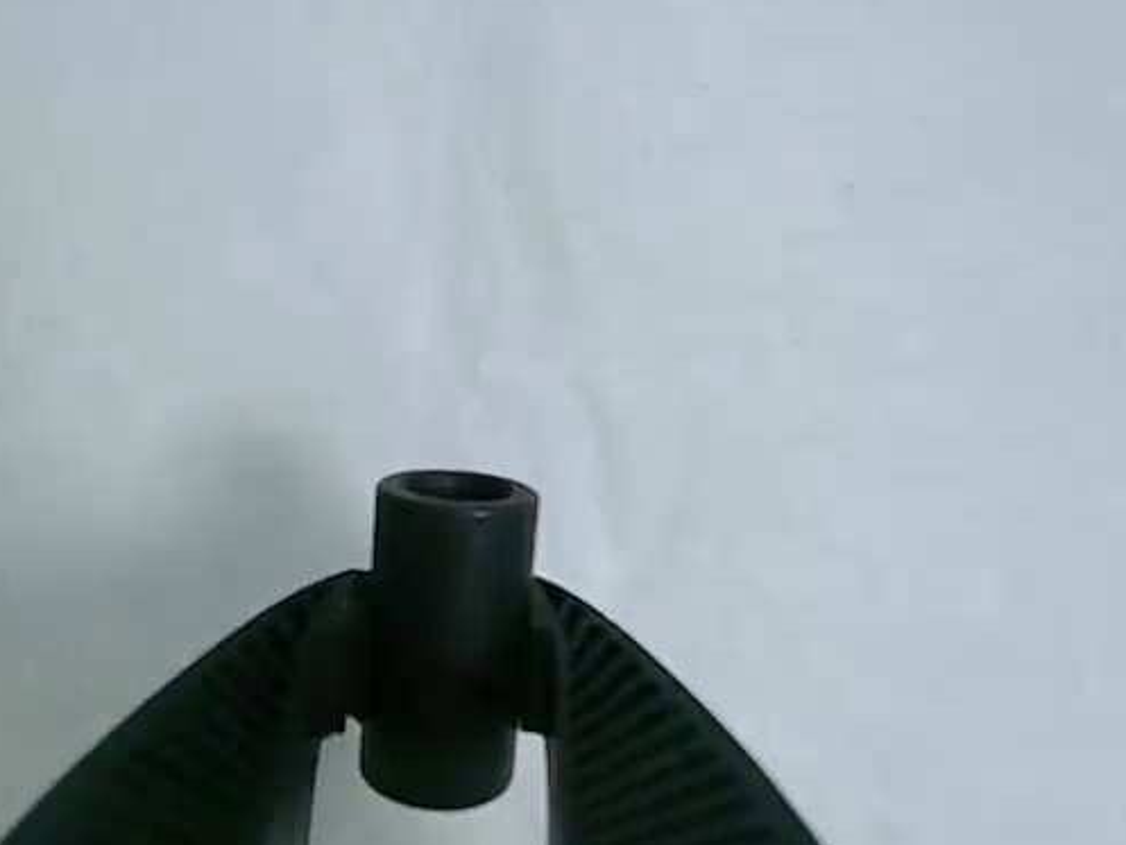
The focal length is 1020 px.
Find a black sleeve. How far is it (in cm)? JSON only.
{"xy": [451, 628], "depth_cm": 12.4}
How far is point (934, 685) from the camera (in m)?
0.170
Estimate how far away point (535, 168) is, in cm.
18.4
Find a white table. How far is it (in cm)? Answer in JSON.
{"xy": [753, 257], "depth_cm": 18.2}
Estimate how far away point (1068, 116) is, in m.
0.186
